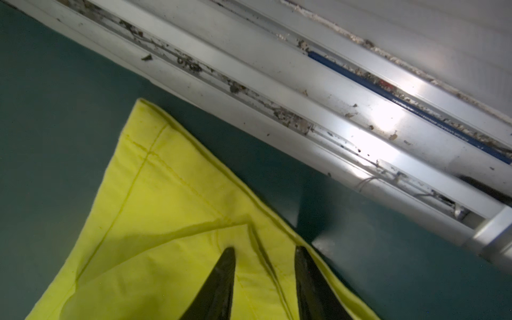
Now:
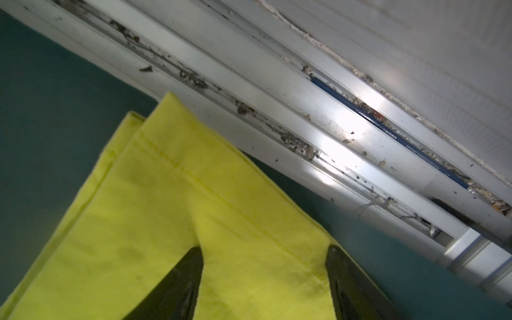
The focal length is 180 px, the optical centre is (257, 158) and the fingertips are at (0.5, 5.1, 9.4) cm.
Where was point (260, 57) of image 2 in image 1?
[254, 38]
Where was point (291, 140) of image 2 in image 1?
[283, 114]
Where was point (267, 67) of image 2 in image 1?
[261, 47]
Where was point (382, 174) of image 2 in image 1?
[393, 149]
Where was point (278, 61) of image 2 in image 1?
[272, 39]
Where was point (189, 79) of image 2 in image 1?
[186, 64]
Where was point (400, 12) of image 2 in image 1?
out of view
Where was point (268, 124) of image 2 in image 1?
[260, 100]
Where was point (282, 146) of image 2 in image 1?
[275, 121]
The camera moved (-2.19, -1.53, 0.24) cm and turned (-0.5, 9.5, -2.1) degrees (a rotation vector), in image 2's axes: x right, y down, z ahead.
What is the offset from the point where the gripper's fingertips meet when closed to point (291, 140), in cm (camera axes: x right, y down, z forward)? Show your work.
Same point in image 1: (283, 114)
Lens distortion: small
Without the rotation = (283, 114) rotated by (0.5, -9.5, 2.1) degrees = (255, 113)
Parallax in x = 255 − 291 = -36 px
Pixels from centre = 255 − 257 = -2 px
Depth = (focal length × move right − pixels from centre × move ahead) ÷ parallax = (180 × (-2.19) − (-2) × 0.24) ÷ (-36) = (-394.2 − (-0.48)) ÷ (-36) = -393.72 ÷ (-36) = 10.9 cm
Right of the camera = (x − centre x) × depth ÷ focal length = (291 − 257) × 10.9 ÷ 180 = 2.1 cm
Down from the camera = (y − centre y) × depth ÷ focal length = (140 − 158) × 10.9 ÷ 180 = -1.1 cm
Offset = (right, down, depth) − fingertips = (2.1, -1.1, 10.9) − (0.5, 5.1, 9.4) = (1.6, -6.2, 1.5) cm
Between the fingers? no
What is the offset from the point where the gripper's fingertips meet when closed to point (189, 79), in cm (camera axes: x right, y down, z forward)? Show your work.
Same point in image 1: (186, 64)
Lens distortion: small
Without the rotation = (186, 64) rotated by (0.5, -9.5, 2.1) degrees = (152, 51)
Parallax in x = 152 − 189 = -37 px
Pixels from centre = 152 − 257 = -105 px
Depth = (focal length × move right − pixels from centre × move ahead) ÷ parallax = (180 × (-2.19) − (-105) × 0.24) ÷ (-37) = (-394.2 − (-25.2)) ÷ (-37) = -369 ÷ (-37) = 10.0 cm
Right of the camera ≈ -3.8 cm
Down from the camera ≈ -4.1 cm
Offset = (right, down, depth) − fingertips = (-3.8, -4.1, 10.0) − (0.5, 5.1, 9.4) = (-4.3, -9.2, 0.6) cm
Between the fingers? no
